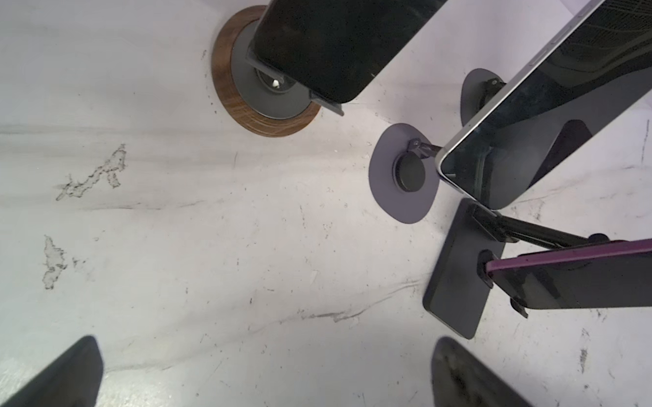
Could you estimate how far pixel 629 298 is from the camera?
291 mm

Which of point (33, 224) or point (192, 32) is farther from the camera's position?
point (192, 32)

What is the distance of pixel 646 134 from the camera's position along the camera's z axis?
59.1 cm

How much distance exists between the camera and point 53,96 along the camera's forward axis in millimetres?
169

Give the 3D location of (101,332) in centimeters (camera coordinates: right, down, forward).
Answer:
(-13.8, 7.5, 19.1)

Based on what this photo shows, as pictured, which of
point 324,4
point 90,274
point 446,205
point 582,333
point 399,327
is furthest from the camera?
point 582,333

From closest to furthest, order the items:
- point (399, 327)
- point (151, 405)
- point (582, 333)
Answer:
point (151, 405) < point (399, 327) < point (582, 333)

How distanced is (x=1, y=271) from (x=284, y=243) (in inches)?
6.94

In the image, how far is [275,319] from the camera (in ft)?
0.84

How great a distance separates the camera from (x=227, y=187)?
0.23 m

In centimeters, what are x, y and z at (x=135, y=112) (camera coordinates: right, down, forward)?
(-12.4, -5.5, 19.4)

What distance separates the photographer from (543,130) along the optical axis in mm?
242

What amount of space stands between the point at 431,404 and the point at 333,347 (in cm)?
12.6

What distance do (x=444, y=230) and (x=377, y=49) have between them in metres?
0.22

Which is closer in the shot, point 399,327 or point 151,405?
point 151,405

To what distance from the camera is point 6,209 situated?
16.0cm

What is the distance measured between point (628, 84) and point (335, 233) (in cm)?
20.4

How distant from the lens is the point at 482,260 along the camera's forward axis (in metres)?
0.32

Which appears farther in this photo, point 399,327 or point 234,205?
point 399,327

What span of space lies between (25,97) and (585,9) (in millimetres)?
322

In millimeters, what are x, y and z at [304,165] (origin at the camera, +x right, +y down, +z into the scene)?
(-19, -29, 265)

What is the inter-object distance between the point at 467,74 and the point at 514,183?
6.01 inches

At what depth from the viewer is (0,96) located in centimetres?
15.5
